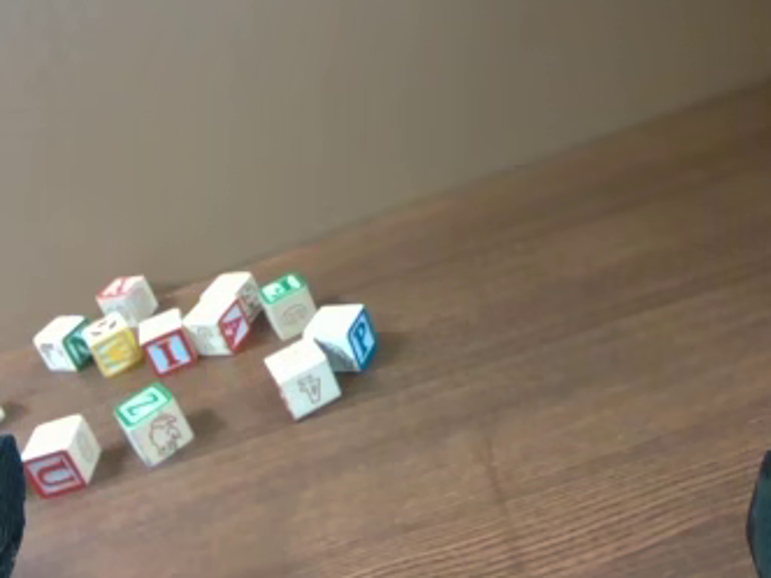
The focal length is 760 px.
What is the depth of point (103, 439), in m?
0.47
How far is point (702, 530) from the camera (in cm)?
29.4
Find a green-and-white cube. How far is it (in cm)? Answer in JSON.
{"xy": [289, 302], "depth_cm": 50.3}
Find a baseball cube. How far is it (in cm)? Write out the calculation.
Location: (61, 453)
Edge pixels: (50, 424), (71, 488)
Apparent size = sqrt((71 - 50)**2 + (488 - 424)**2) = 67 px
Actual size ~ 3.9 cm
Depth = focal length * actual size / apparent size = 760 * 3.9 / 67 = 44.2 cm
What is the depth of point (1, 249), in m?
0.60
